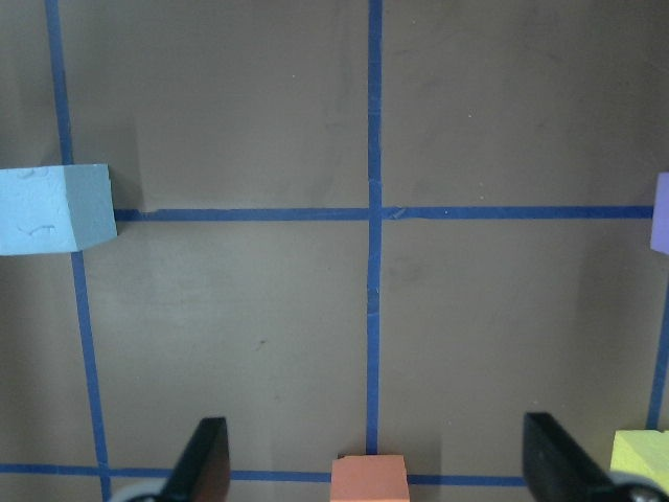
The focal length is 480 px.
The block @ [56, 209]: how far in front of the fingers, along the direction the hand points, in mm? about 182 millimeters
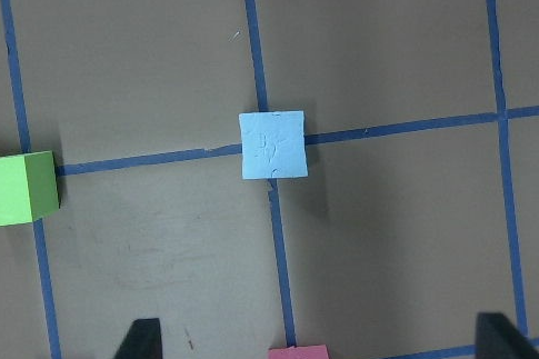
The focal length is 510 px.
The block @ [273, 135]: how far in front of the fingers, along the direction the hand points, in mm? about 310 millimeters
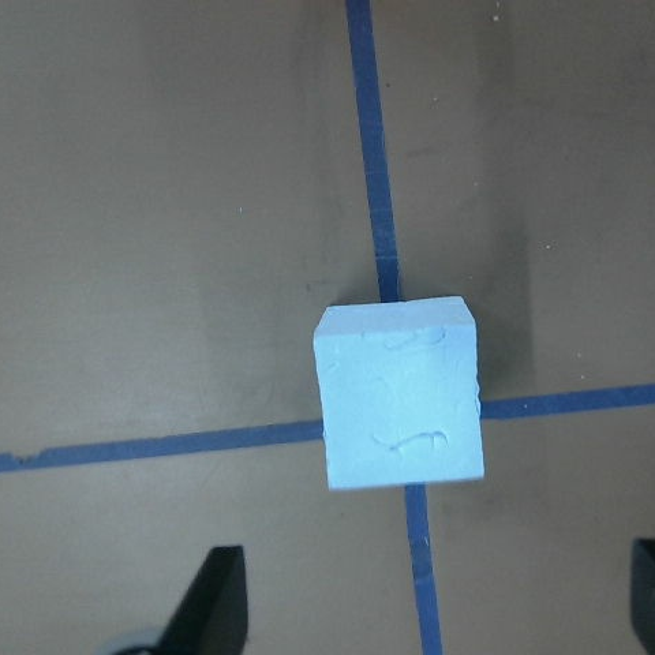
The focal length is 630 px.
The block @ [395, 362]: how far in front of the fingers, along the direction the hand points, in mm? about 74 millimeters
